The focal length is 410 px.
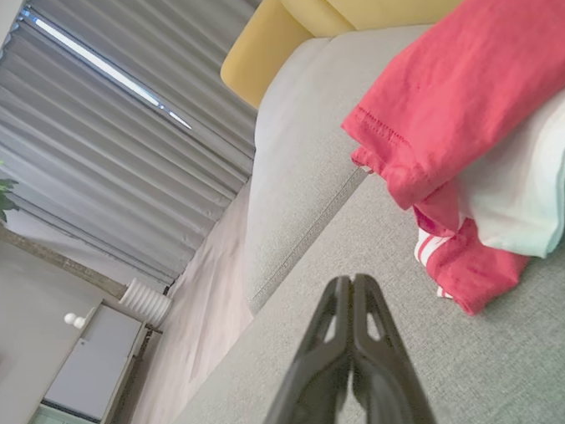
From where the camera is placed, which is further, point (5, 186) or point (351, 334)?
point (5, 186)

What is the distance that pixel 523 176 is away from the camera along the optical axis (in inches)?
6.04

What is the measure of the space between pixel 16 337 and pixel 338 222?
10.262 ft

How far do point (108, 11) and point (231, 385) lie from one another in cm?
369.0

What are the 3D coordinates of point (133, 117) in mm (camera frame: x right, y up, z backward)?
(-1208, 767, -3719)

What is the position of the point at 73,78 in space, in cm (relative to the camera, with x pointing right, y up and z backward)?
(-161.2, 103.6, -360.9)

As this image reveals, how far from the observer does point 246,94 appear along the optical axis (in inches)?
112.01

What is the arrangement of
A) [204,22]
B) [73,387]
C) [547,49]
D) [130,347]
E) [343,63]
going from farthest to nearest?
1. [204,22]
2. [130,347]
3. [73,387]
4. [343,63]
5. [547,49]

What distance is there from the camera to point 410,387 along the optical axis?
0.065 metres

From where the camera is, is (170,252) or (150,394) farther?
(170,252)

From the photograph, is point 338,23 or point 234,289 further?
point 234,289

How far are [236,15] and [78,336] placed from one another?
8.473 ft

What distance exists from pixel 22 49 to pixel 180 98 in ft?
3.865

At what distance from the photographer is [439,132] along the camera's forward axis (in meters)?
0.173

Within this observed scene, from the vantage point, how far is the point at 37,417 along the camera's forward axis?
2.149 meters

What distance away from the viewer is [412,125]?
214mm

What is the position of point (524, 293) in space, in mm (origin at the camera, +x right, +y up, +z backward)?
(103, -34, -160)

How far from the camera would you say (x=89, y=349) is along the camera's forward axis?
266.1 centimetres

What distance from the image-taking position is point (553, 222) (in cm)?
14.5

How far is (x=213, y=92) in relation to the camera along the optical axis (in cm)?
364.3

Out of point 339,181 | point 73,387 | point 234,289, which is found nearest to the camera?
point 339,181

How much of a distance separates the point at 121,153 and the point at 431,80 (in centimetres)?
391.0

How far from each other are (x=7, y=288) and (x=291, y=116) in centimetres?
291.6
